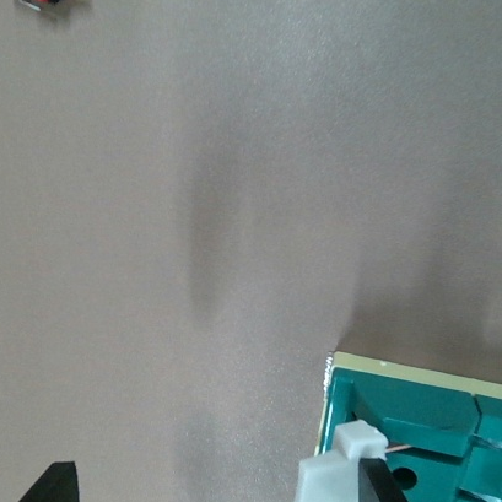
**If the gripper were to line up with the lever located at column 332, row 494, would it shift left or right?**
right

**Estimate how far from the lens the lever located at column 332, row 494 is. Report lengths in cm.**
15.3

